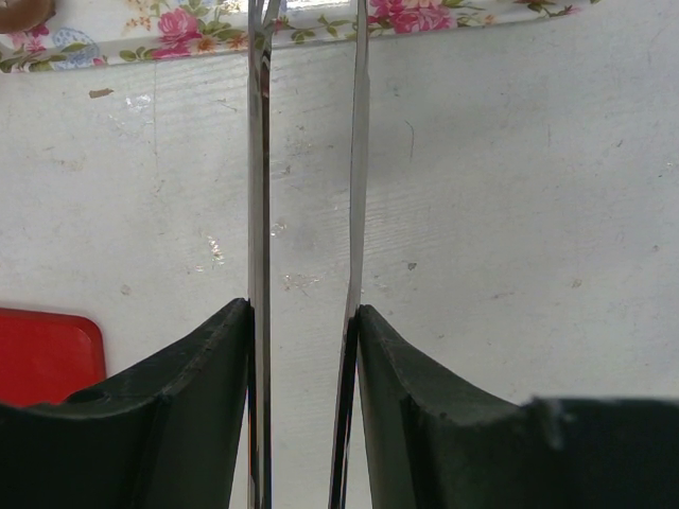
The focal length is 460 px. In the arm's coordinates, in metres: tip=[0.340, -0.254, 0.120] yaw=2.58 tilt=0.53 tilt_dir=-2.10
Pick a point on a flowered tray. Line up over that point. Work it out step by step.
Flowered tray: pixel (101, 32)
Where the gripper would land: (315, 222)
Gap right in the image ≈ -0.101 m
Gap up in the image ≈ 0.095 m
Image right, in the arm's axes = (cos(yaw), sin(yaw)) = (cos(2.58), sin(2.58)) = (-0.846, 0.533)
Image up, in the arm's axes = (-sin(yaw), cos(yaw)) = (-0.533, -0.846)
Move = gap right * image right + gap up * image up = -0.101 * (-0.846, 0.533) + 0.095 * (-0.533, -0.846) = (0.035, -0.134) m
Goal = tip + move = (0.340, -0.254) + (0.035, -0.134) = (0.375, -0.388) m
Distance to move = sqrt(0.035^2 + (-0.134)^2) = 0.138 m
Already lined up (within 0.02 m)? 0.138 >= 0.02, so no
